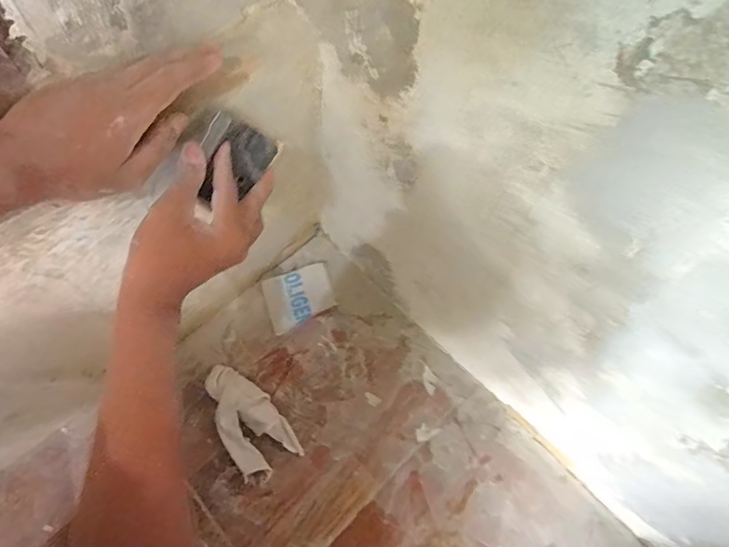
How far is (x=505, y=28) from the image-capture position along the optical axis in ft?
0.838

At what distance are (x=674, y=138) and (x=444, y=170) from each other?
0.566 feet

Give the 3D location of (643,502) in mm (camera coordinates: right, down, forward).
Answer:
(294, 243, 477)

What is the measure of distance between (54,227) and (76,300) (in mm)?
99

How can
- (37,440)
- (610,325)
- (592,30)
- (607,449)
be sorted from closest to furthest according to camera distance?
(592,30) → (610,325) → (607,449) → (37,440)

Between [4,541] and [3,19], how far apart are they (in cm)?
56.4

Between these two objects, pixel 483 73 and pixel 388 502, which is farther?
pixel 388 502

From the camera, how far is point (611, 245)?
29.7 centimetres

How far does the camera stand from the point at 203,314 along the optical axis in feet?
1.972

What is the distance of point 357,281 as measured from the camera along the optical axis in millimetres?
660

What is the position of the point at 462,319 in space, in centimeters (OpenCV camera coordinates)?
(11.4, 5.5, 52.1)

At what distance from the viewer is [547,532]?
539mm

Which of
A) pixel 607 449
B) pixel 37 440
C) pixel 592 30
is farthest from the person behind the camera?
pixel 37 440

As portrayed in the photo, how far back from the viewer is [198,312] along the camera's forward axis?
23.09 inches

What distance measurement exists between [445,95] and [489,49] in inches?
2.11

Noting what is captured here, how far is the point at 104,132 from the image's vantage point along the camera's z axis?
271mm

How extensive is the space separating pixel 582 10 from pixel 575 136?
0.224 feet

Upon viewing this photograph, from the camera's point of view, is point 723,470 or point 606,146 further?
point 723,470

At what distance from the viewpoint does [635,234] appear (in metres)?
0.279

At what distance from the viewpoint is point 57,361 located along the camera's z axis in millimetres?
432

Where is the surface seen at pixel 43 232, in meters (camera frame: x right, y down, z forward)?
(-0.243, -0.031, 0.315)

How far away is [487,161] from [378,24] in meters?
0.130

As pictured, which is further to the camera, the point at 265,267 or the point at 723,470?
the point at 265,267
